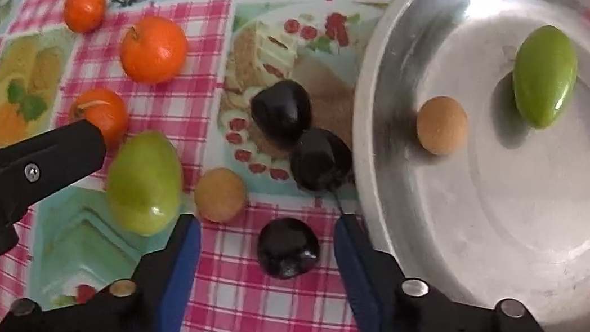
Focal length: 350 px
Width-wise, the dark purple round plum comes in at 2.8 cm.
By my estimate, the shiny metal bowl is 14.4 cm from the camera.
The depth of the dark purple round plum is 13.8 cm.
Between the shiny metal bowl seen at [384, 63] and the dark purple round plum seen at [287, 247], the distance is 9.0 cm.
